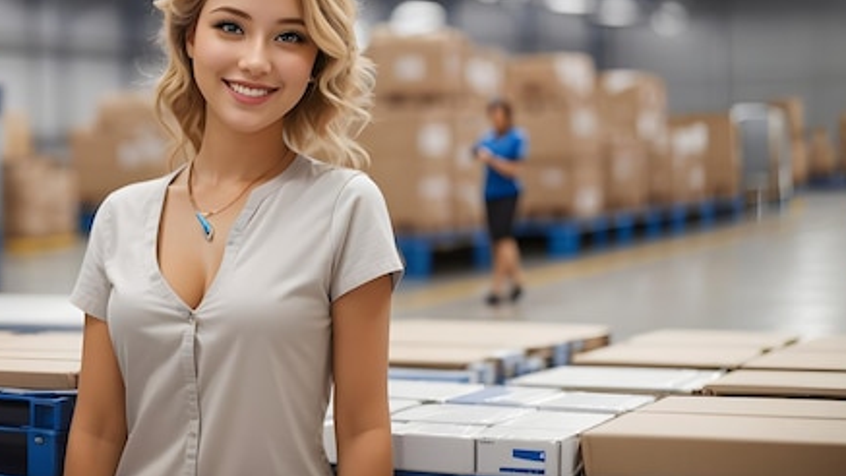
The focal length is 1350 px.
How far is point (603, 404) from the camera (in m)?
3.174
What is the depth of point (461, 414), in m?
3.008
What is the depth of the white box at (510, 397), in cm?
330.6
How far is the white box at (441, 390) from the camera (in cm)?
344.9
